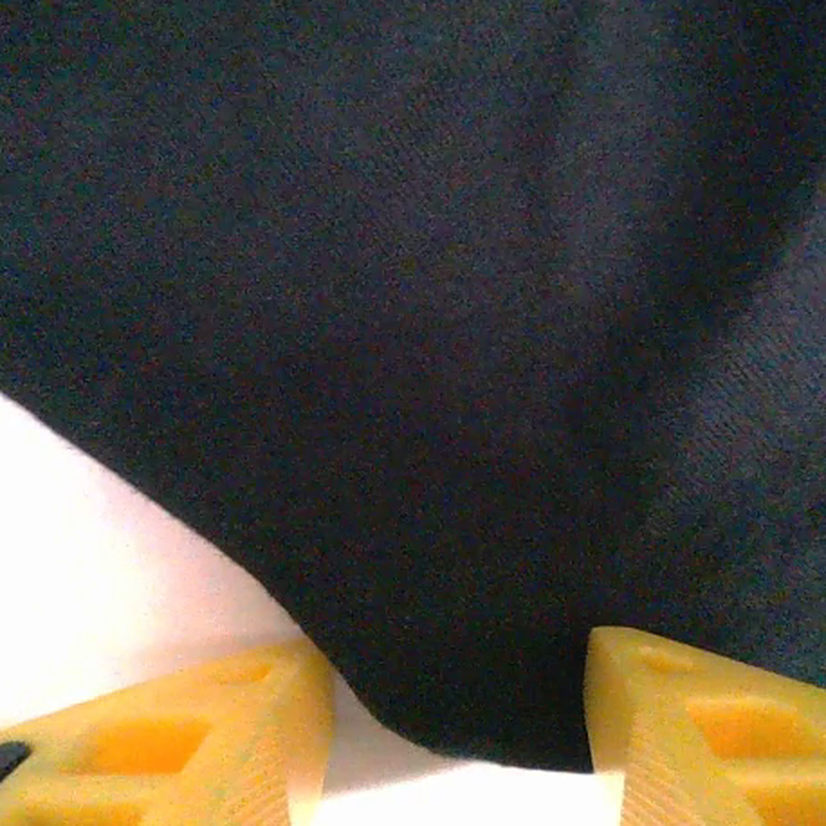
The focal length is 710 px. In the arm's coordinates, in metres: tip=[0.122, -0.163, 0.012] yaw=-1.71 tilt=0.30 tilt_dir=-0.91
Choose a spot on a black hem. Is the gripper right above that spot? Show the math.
Black hem: at (462, 689)
Where the gripper would land: (456, 663)
Gap right in the picture: about 0.000 m
Gap up in the picture: about -0.003 m
Picture right, in the arm's axes = (cos(yaw), sin(yaw)) = (cos(-1.71), sin(-1.71)) = (-0.139, -0.990)
Picture up, in the arm's axes = (-sin(yaw), cos(yaw)) = (0.990, -0.139)
Move = gap right * picture right + gap up * picture up = 0.000 * (-0.139, -0.990) + (-0.003) * (0.990, -0.139) = (-0.003, 0.000) m
Goal = tip + move = (0.122, -0.163) + (-0.003, 0.000) = (0.119, -0.163) m
Distance to move = sqrt((-0.003)^2 + 0.000^2) = 0.003 m
Lined up (within 0.02 m)? 0.003 < 0.02, so yes
